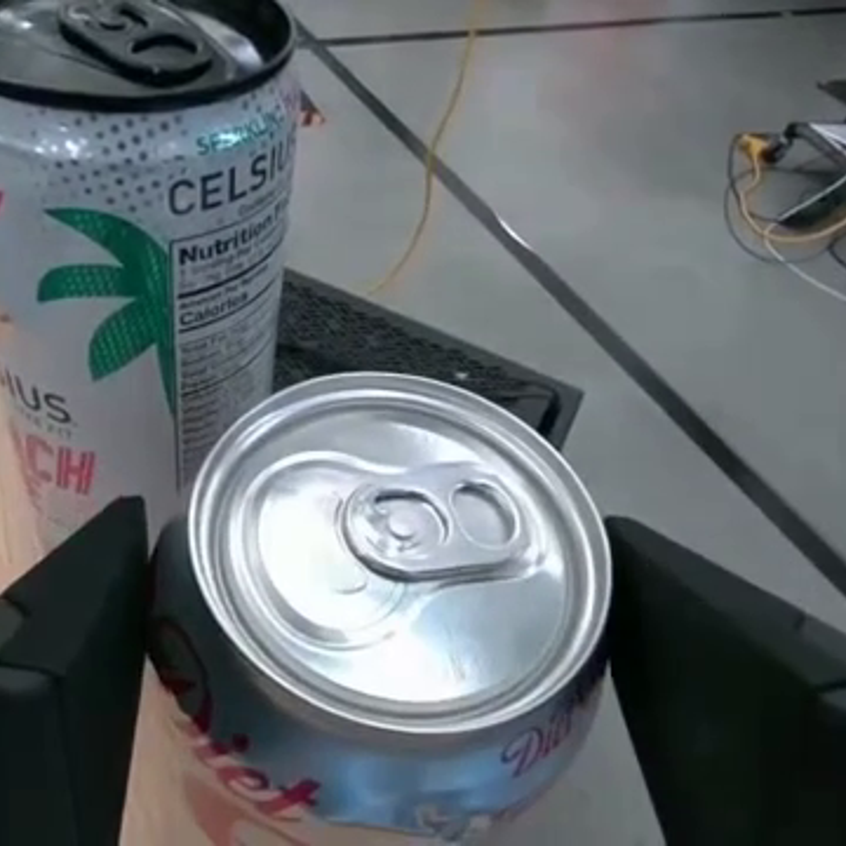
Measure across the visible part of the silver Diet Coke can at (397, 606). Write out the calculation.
Physical span ≈ 5.6 cm
Edge pixels: (155, 588), (607, 622)
Span in pixels = √((607 − 155)² + (622 − 588)²) = 453 px
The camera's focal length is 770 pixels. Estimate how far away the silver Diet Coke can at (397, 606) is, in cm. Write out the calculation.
Distance = focal length × physical span ÷ span in pixels = 770 × 5.6 ÷ 453 = 9.5 cm
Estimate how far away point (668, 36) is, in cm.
344.3
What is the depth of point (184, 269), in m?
0.113
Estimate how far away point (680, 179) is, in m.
2.548
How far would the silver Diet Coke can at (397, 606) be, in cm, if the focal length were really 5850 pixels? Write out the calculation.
Distance = focal length × physical span ÷ span in pixels = 5850 × 5.6 ÷ 453 = 72.3 cm
